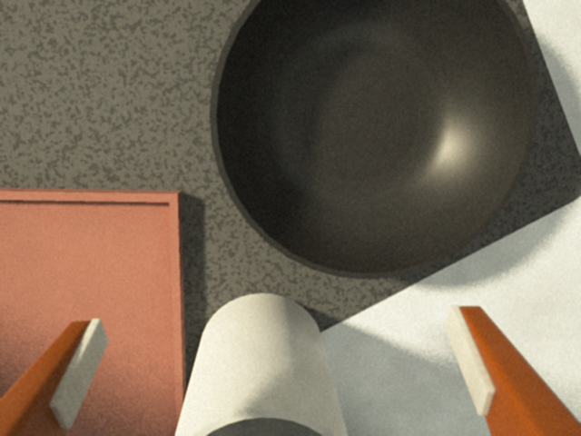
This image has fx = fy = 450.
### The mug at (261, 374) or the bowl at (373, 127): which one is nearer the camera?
The mug.

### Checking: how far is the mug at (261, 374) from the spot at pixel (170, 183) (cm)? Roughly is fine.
12 cm.

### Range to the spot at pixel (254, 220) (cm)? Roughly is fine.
21 cm.

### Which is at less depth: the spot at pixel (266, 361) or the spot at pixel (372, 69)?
The spot at pixel (266, 361).

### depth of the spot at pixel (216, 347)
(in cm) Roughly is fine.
21 cm.

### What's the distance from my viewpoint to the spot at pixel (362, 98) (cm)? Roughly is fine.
24 cm.

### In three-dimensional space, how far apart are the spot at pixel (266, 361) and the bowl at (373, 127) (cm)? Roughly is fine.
13 cm.

